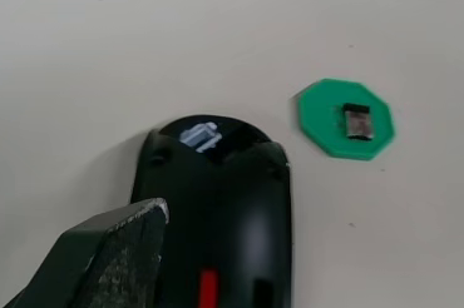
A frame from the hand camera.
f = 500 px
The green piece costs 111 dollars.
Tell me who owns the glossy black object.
Can't tell from the photo
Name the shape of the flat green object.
An octagon
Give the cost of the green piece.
111 dollars
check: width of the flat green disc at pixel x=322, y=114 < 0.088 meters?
Yes.
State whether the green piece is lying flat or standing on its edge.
It is lying flat on the surface.
